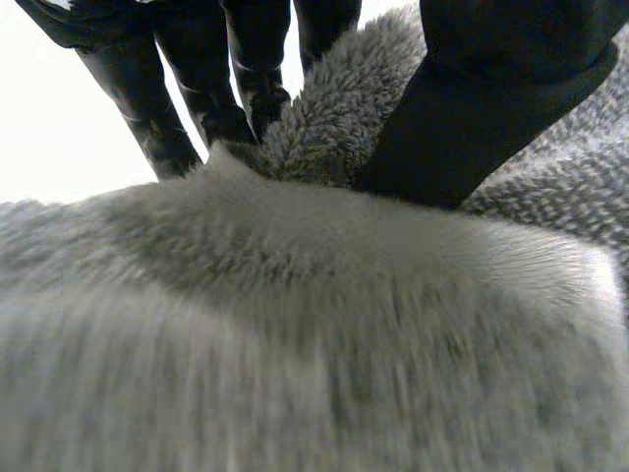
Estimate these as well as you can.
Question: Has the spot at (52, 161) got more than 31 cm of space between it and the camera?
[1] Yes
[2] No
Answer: 1

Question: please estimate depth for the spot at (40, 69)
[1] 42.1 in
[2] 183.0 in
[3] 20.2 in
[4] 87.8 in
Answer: 3

